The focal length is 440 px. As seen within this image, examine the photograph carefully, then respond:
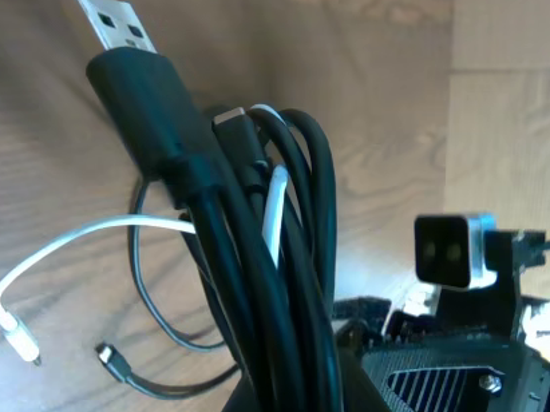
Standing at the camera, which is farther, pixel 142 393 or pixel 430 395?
pixel 142 393

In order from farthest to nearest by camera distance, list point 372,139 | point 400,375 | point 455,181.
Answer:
point 455,181 → point 372,139 → point 400,375

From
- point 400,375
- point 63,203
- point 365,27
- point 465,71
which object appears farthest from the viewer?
point 465,71

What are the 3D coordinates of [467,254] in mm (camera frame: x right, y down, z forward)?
(99, 25, 216)

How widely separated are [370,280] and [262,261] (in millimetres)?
561

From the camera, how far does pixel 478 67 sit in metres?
0.74

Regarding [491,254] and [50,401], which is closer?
[491,254]

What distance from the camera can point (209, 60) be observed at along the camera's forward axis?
322 millimetres

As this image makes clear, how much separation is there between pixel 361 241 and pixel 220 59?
0.33 meters

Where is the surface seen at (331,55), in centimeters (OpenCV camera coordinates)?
(5.9, -15.6, 45.1)

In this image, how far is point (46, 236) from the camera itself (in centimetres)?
24.5

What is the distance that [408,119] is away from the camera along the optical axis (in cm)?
64.4

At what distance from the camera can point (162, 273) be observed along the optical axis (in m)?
0.31

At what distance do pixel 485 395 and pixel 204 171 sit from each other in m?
0.15

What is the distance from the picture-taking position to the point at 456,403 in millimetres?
167

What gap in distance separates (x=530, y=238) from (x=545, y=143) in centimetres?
58.7

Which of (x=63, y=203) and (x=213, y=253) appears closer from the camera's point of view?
(x=213, y=253)

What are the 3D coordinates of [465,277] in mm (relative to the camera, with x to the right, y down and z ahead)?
(98, 37, 217)

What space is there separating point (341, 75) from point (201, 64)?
20.6 cm

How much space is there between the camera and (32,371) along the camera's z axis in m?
0.25

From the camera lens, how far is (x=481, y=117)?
75.8cm

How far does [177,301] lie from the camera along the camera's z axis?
0.33 m

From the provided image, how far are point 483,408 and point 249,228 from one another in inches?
5.83
